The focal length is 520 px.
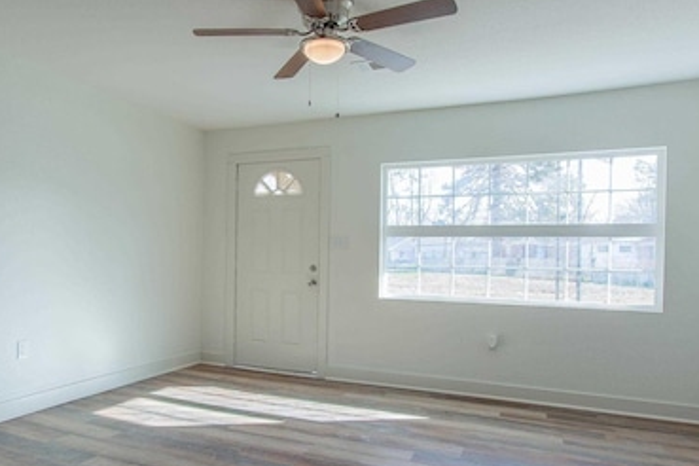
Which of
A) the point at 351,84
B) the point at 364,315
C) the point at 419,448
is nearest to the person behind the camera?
the point at 419,448

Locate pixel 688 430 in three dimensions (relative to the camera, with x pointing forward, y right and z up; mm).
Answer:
(3626, 2205, -1317)

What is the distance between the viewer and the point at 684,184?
12.8 ft

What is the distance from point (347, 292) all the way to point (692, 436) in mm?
2622

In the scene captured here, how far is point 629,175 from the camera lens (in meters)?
4.12

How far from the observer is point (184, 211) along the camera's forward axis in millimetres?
4981

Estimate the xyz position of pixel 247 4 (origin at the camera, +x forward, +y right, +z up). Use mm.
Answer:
(2647, -531, 1144)

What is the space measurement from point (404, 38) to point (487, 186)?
5.77ft

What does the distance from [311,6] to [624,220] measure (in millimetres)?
2979

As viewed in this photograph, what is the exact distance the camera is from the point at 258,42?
3080mm

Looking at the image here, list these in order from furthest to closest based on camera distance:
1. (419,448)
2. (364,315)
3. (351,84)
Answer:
(364,315), (351,84), (419,448)

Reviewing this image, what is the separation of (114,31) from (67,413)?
2519 mm

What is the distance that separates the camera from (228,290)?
16.9ft

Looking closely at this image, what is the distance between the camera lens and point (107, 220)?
4.04m

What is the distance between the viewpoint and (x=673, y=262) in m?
3.90

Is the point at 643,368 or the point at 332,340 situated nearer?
the point at 643,368

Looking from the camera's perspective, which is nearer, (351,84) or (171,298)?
(351,84)

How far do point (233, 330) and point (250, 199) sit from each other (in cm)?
133

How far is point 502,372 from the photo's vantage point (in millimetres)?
4236

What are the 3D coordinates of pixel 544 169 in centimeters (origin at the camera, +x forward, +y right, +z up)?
(433, 150, 49)

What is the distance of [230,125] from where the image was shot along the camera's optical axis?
200 inches

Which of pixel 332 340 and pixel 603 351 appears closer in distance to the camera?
pixel 603 351

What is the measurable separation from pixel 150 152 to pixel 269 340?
208 centimetres
